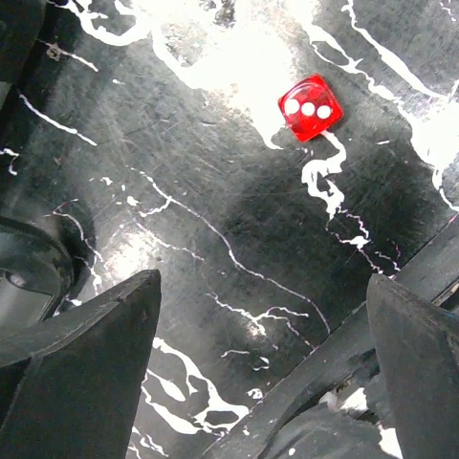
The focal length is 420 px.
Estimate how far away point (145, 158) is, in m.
0.17
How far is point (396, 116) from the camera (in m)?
0.15
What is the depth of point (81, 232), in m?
0.19
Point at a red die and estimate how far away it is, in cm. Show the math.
Pixel: (307, 104)
Edge pixels: (287, 124), (331, 92)
Size in the image = sqrt((331 - 287)^2 + (124 - 92)^2) = 54 px
True size ≈ 1.8 cm
Distance = focal length * true size / size in the image = 420 * 1.8 / 54 = 14.0 cm
